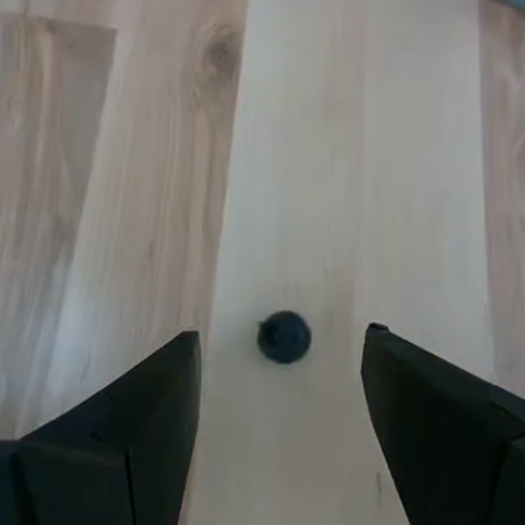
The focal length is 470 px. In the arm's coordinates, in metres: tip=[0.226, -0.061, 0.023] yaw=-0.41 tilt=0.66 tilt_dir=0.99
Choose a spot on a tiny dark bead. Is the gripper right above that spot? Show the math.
Tiny dark bead: pixel (283, 339)
Spot straight below the gripper: (256, 363)
Gap right in the image ≈ 0.008 m
Gap up in the image ≈ 0.007 m
Image right, in the arm's axes = (cos(yaw), sin(yaw)) = (cos(-0.41), sin(-0.41)) = (0.917, -0.399)
Image up, in the arm's axes = (-sin(yaw), cos(yaw)) = (0.399, 0.917)
Move = gap right · image right + gap up · image up = 0.008 · (0.917, -0.399) + 0.007 · (0.399, 0.917) = (0.010, 0.003) m
Goal = tip + move = (0.226, -0.061) + (0.010, 0.003) = (0.236, -0.058) m
Distance to move = √(0.010² + 0.003²) = 0.010 m
Lined up (within 0.02 m)? 0.010 < 0.02, so yes
